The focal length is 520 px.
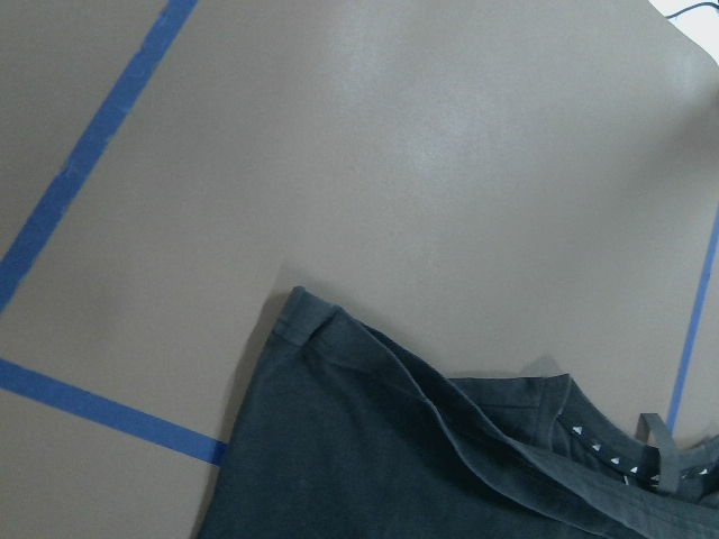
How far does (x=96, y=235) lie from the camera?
215mm

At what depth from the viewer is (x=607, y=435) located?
0.336 meters

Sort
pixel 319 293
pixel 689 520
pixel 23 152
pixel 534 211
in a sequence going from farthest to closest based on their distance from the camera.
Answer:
pixel 689 520 → pixel 534 211 → pixel 319 293 → pixel 23 152

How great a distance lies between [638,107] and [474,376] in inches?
9.38

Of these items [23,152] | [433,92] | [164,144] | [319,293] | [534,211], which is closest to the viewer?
[23,152]

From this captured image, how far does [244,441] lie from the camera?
235 millimetres

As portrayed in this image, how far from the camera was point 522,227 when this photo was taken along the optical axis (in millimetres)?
319

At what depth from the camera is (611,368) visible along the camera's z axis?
0.345 m

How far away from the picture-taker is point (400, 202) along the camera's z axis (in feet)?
0.925

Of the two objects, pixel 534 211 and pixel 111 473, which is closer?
pixel 111 473

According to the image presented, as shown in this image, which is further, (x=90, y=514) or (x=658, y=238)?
(x=658, y=238)

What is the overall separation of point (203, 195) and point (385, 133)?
0.104 meters

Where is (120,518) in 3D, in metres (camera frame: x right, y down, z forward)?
(-0.097, 0.100, 0.212)

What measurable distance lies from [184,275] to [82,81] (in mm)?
91

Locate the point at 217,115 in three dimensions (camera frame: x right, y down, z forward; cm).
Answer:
(-6.6, -7.3, 24.1)

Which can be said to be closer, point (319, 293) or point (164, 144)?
point (164, 144)

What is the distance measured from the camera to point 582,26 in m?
0.357

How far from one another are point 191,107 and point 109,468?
158mm

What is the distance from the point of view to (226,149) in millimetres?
242

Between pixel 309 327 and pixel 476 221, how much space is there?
0.396 feet

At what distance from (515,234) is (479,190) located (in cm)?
3.6

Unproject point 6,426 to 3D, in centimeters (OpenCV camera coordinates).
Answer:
(-13.4, 5.8, 19.7)

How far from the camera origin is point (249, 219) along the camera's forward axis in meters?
0.245
